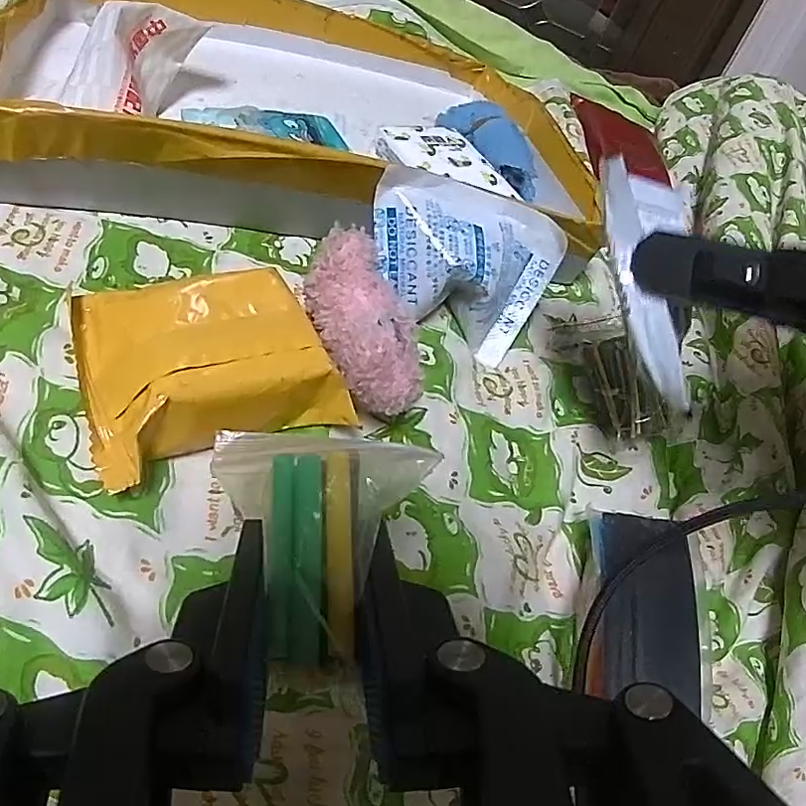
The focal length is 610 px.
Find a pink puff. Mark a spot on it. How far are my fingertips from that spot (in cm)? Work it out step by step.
Where the fingertips would meet: pixel (314, 537), depth ≈ 13.1 cm
Pink puff: pixel (364, 325), depth ≈ 18.0 cm
Ahead = object depth - fingertip depth = 18.0 - 13.1 = 4.9 cm
Right of the fingertips ≈ 1.5 cm
Down from the fingertips ≈ -5.0 cm
Total distance = sqrt(ahead^2 + right^2 + down^2) = sqrt(4.9^2 + 1.5^2 + (-5.0)^2) = 7.2 cm
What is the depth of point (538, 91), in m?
0.437
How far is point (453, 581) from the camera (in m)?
0.174
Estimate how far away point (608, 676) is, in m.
0.148
